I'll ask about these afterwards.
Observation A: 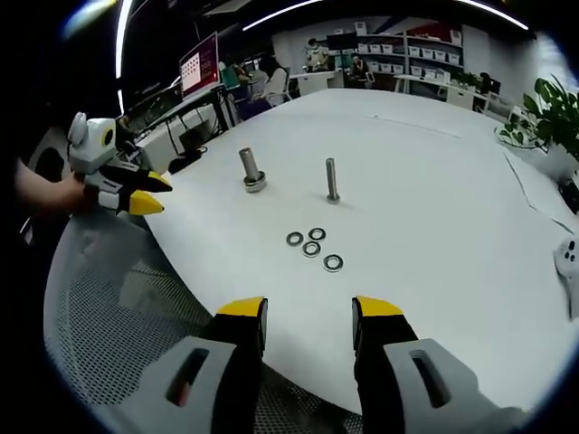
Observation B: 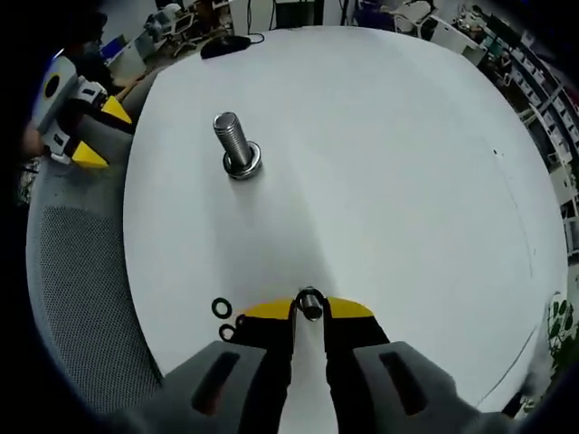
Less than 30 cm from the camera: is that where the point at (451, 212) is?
Yes.
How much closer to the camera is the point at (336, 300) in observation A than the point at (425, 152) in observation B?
3.3 cm.
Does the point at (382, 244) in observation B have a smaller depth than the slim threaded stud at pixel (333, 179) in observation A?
Yes.
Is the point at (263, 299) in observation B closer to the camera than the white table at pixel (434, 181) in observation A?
Yes.
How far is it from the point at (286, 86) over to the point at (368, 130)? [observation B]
12.8 cm.
